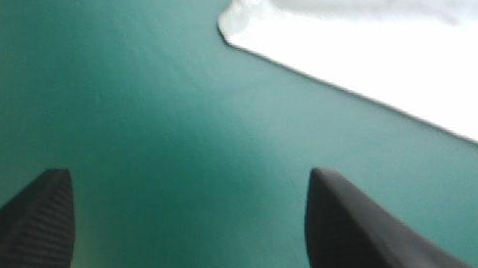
The white cloth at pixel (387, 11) closer than 8cm to the fingertips? -> no
